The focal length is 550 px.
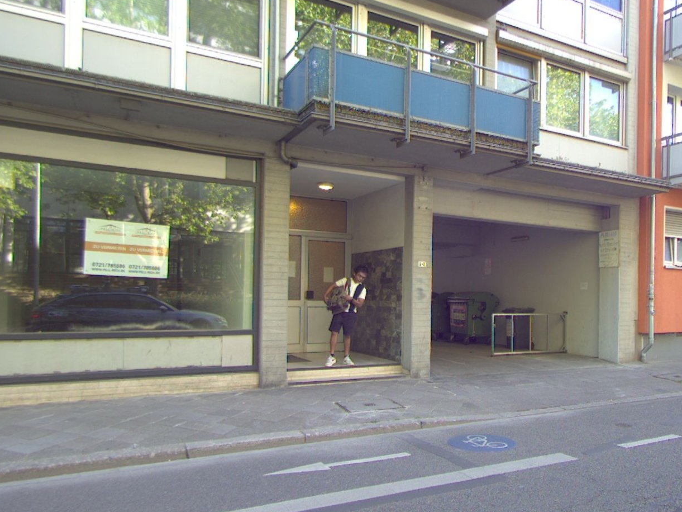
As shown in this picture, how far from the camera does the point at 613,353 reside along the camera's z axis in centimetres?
1136

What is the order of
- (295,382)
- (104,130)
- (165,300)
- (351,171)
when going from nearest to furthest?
(104,130)
(295,382)
(351,171)
(165,300)

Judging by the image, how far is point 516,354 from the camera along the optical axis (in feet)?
38.4

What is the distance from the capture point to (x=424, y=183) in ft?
31.4

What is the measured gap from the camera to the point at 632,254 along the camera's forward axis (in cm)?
1167

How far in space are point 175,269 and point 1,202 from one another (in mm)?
6021

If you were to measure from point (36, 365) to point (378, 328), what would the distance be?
17.4 ft

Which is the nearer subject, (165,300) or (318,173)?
(318,173)

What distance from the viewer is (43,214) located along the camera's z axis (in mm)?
16644

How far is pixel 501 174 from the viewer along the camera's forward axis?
1020 cm

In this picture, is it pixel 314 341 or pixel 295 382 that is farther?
pixel 314 341

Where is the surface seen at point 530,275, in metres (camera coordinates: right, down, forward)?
(5.04, 0.49, 14.13)

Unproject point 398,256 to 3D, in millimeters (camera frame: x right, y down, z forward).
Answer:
(1024, 17, 9590)

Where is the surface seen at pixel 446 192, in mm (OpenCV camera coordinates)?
(2018, -1168, 10383)

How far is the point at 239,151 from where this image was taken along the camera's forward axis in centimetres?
832

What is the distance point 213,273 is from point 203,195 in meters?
1.96

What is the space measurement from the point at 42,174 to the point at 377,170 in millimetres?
4948

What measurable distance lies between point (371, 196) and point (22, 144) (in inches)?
221

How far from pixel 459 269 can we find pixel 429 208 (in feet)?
23.9

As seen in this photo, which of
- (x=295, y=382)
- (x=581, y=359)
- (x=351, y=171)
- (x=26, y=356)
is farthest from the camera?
(x=581, y=359)

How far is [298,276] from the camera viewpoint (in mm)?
11219

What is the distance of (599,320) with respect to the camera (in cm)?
1173

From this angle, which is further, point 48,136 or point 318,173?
point 318,173
